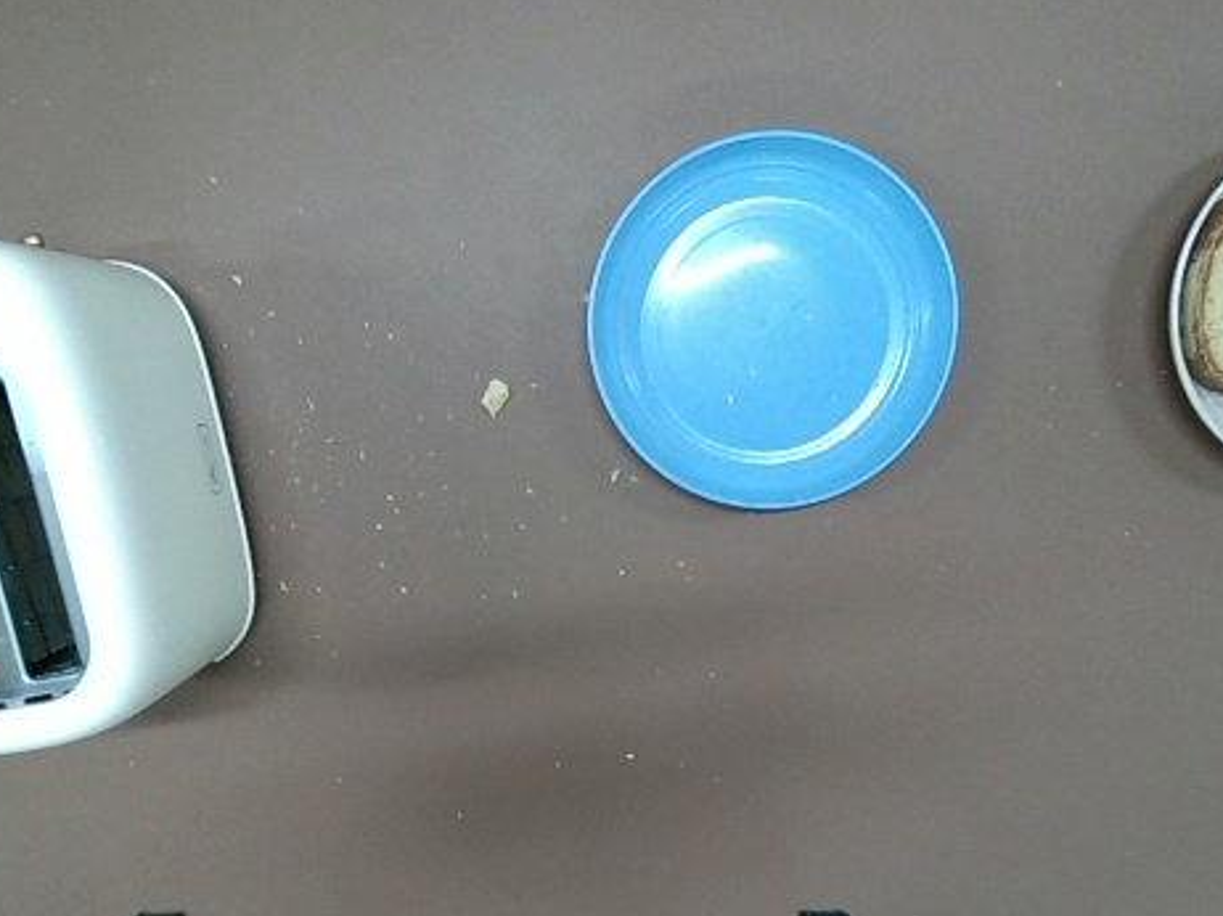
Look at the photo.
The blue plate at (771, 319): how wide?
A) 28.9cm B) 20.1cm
B
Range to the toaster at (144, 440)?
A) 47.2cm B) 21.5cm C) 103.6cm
A
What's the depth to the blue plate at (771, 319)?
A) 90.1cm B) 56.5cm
B
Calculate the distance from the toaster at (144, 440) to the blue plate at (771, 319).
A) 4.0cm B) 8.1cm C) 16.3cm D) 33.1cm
D
